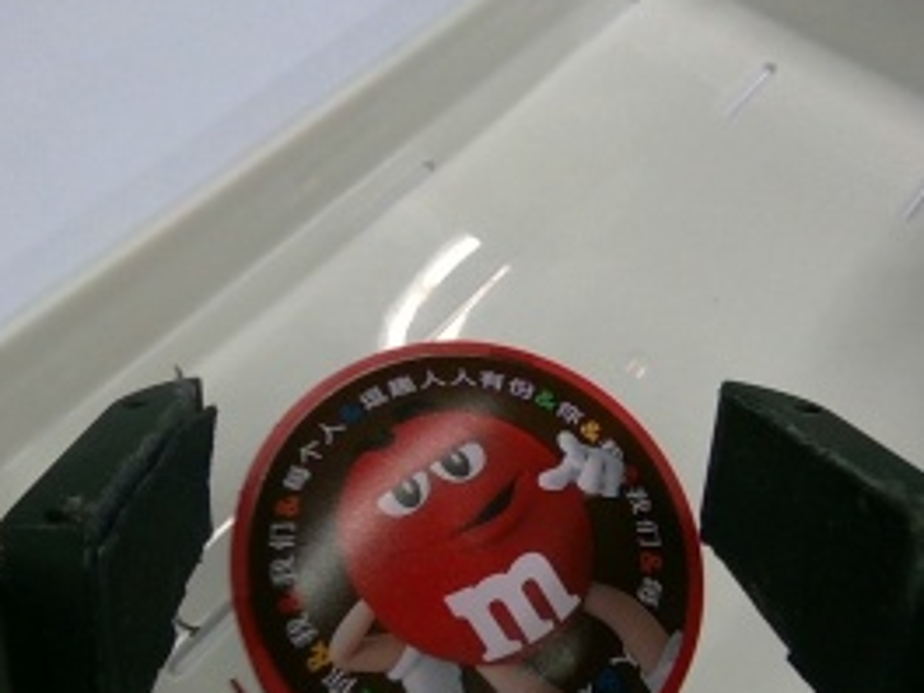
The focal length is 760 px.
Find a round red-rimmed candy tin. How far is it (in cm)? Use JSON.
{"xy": [467, 547], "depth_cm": 10.0}
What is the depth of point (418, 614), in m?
0.096
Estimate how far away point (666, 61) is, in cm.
26.2
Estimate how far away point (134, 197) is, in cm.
23.1
